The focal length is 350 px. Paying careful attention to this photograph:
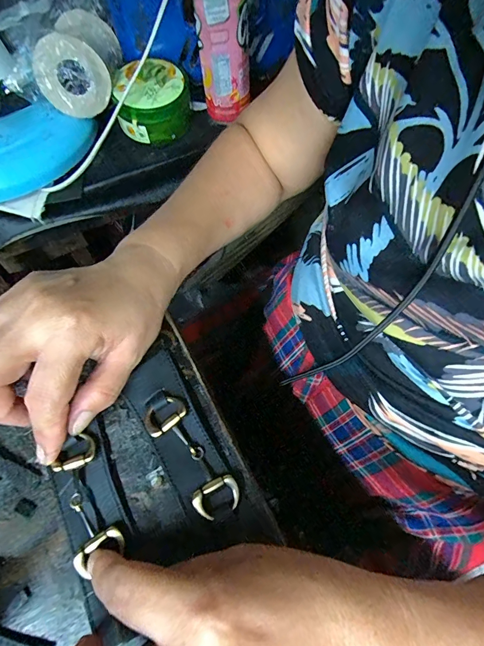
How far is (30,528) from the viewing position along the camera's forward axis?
19.4 cm

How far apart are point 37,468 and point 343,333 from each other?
9.12 inches

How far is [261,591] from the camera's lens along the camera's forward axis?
137 millimetres

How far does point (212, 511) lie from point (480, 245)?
200 mm

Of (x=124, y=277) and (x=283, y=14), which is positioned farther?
(x=283, y=14)

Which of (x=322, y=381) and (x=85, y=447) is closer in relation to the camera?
(x=85, y=447)

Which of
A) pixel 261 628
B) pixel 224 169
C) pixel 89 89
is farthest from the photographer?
pixel 89 89

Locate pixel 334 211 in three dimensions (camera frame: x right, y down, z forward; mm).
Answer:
(67, -80, 253)

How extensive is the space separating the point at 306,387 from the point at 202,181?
0.207m

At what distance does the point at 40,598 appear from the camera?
0.180 m

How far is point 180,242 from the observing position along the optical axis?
0.257 metres

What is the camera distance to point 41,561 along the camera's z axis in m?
0.187

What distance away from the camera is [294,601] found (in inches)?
5.43

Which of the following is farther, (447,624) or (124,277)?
(124,277)

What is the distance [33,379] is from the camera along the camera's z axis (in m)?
0.183

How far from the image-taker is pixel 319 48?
0.230 metres

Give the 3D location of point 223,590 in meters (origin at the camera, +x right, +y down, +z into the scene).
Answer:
(-0.007, 0.102, 0.134)

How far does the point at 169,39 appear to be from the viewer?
0.456 m

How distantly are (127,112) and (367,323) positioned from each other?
1.325 feet

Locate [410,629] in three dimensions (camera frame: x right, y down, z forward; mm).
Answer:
(68, 124, 143)

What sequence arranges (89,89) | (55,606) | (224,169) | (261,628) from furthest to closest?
(89,89) → (224,169) → (55,606) → (261,628)

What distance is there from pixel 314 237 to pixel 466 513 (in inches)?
10.60

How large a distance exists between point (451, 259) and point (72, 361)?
0.690ft
